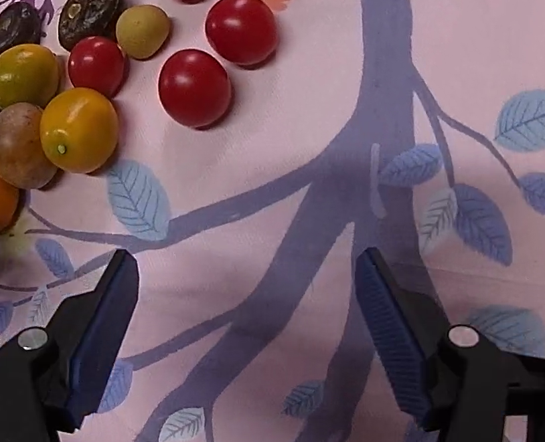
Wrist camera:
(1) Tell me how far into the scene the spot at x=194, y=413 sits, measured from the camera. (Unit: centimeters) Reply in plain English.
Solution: Along the camera's viewing axis, the spot at x=194, y=413 is 15.7 centimeters out.
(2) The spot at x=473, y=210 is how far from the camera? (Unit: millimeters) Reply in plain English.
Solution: The depth of the spot at x=473, y=210 is 149 millimeters.
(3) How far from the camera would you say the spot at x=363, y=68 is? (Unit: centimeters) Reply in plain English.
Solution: The camera is separated from the spot at x=363, y=68 by 16.6 centimeters.
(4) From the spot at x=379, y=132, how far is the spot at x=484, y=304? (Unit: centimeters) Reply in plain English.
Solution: The spot at x=484, y=304 lies at a distance from the spot at x=379, y=132 of about 8.1 centimeters.
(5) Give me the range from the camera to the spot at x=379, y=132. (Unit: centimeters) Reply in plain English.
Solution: The z-distance from the camera to the spot at x=379, y=132 is 16.1 centimeters.
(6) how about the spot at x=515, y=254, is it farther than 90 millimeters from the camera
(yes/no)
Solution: Yes
